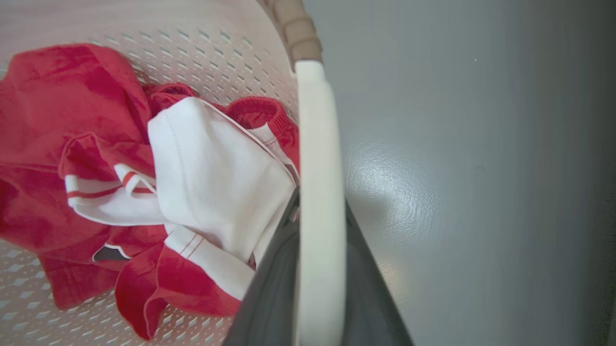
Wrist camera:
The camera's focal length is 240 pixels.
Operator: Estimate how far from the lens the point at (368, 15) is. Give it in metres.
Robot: About 0.21 meters
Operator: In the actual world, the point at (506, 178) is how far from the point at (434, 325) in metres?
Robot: About 0.14 meters
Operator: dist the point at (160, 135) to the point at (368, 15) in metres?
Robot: About 0.20 meters
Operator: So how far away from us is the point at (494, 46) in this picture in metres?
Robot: About 0.20 meters
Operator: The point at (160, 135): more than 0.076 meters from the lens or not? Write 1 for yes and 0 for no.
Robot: 1
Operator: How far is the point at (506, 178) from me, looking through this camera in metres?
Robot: About 0.19 meters
